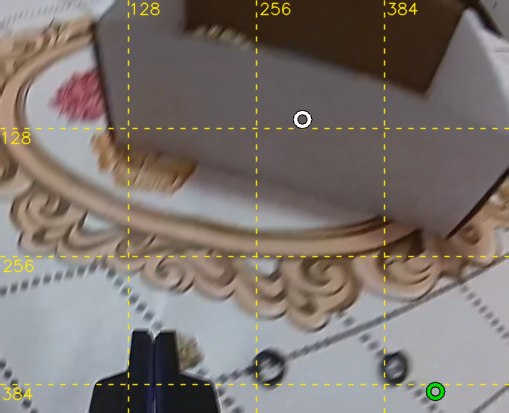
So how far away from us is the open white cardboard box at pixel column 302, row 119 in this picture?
Somewhere near 155 mm.
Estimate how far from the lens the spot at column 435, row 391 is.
I'd say 147 mm.
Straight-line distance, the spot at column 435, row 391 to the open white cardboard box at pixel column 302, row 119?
Best guess: 122 mm.
